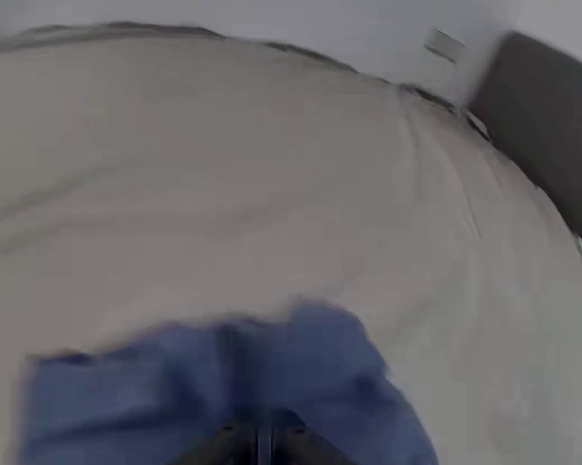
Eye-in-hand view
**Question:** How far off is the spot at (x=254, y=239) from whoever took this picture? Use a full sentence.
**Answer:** The spot at (x=254, y=239) is at a depth of 27.7 cm.

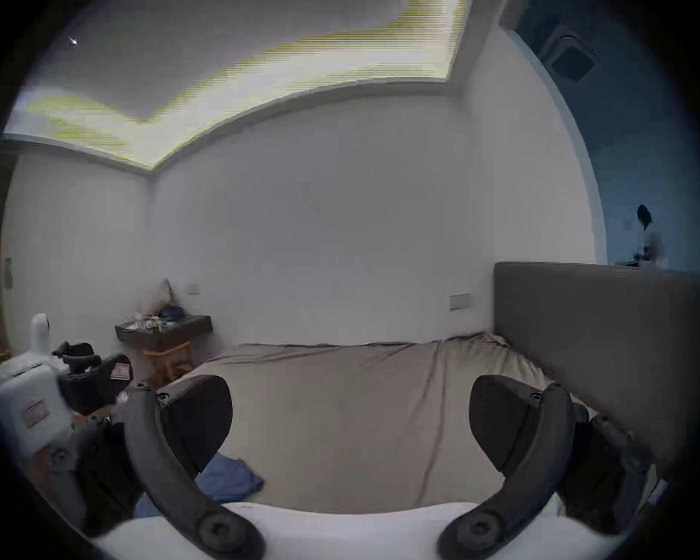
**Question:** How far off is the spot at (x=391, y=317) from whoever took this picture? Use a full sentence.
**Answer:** The spot at (x=391, y=317) is at a depth of 139.0 cm.

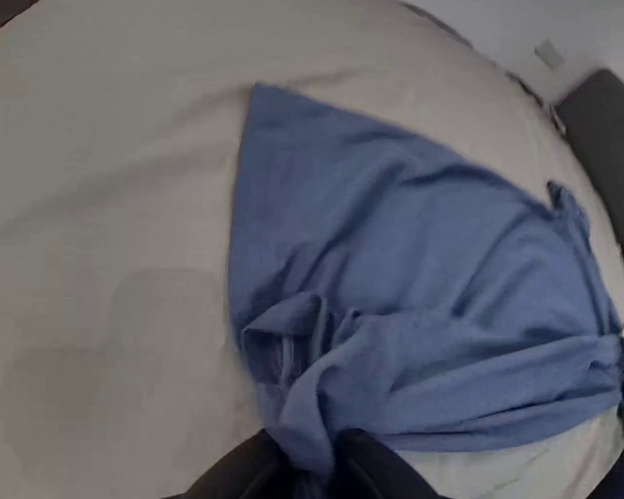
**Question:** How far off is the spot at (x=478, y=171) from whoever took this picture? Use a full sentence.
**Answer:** The spot at (x=478, y=171) is at a depth of 27.0 cm.

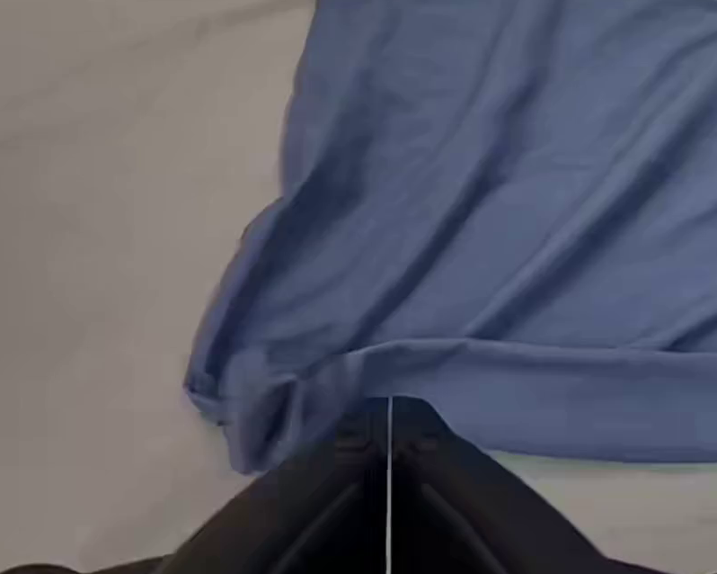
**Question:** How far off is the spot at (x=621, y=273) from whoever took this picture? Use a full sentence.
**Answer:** The spot at (x=621, y=273) is at a depth of 22.3 cm.

